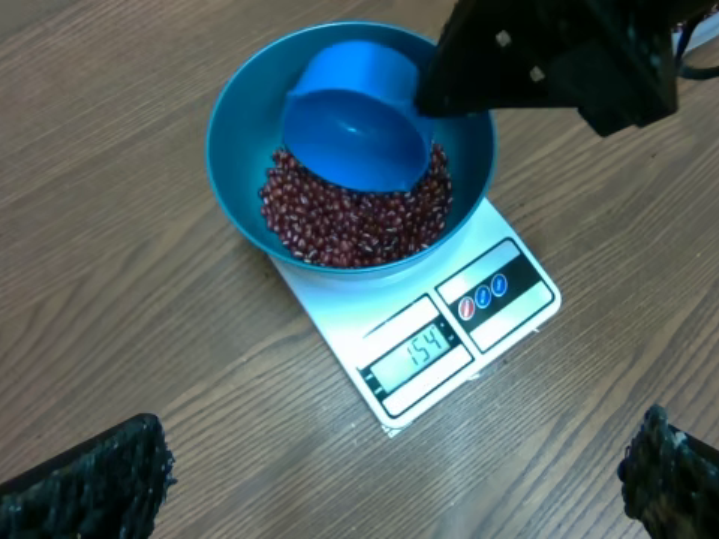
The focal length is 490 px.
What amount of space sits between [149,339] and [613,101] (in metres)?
0.323

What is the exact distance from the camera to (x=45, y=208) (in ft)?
1.303

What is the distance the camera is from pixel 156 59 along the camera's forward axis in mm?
442

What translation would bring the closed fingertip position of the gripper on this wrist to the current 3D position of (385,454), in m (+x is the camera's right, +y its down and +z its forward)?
(0.009, 0.086, 0.221)

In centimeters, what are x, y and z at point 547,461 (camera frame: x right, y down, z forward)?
(12.3, 12.6, 30.6)

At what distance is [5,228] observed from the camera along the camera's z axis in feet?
1.290

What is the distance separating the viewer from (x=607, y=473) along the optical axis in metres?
0.301

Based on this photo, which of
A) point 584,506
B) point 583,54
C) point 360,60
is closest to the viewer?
point 583,54

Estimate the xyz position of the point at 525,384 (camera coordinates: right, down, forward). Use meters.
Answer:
(0.114, 0.079, 0.324)

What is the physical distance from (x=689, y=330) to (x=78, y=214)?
1.523ft

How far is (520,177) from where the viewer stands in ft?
1.242

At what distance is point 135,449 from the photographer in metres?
0.090

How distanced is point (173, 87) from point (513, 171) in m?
0.295

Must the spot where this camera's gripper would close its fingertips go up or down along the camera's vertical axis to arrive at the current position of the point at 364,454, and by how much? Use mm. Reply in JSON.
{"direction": "down", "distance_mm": 86}

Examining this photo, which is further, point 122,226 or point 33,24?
point 33,24

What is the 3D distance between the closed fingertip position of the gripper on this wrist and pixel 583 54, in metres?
0.130

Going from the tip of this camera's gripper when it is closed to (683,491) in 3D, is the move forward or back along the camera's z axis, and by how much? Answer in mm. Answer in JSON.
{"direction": "back", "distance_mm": 19}

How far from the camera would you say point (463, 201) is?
30.5 centimetres

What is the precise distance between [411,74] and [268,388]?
219 millimetres

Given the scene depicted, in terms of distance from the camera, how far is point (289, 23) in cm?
44.7

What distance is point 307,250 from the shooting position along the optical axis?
308 mm

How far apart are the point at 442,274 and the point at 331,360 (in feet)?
0.317

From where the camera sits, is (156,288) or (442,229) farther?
(156,288)

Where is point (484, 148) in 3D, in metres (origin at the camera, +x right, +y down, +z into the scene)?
(0.076, -0.073, 0.288)

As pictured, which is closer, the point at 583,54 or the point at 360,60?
the point at 583,54

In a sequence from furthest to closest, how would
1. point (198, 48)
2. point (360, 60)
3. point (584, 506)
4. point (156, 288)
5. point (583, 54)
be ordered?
point (198, 48), point (156, 288), point (584, 506), point (360, 60), point (583, 54)

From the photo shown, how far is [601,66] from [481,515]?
0.267 metres
